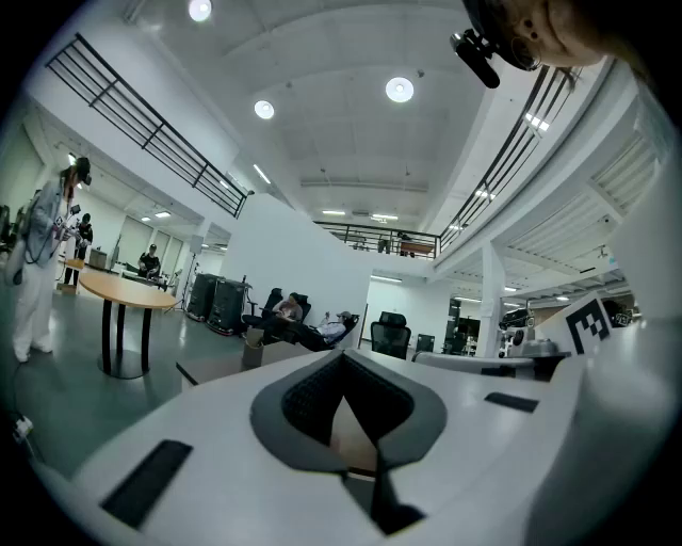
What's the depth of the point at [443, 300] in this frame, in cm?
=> 520.5
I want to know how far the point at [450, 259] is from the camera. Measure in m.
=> 3.408
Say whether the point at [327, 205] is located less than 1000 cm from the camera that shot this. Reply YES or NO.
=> YES
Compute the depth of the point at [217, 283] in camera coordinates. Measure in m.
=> 2.931
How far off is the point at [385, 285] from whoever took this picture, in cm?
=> 568.6
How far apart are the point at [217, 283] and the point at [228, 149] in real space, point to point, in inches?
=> 159.9
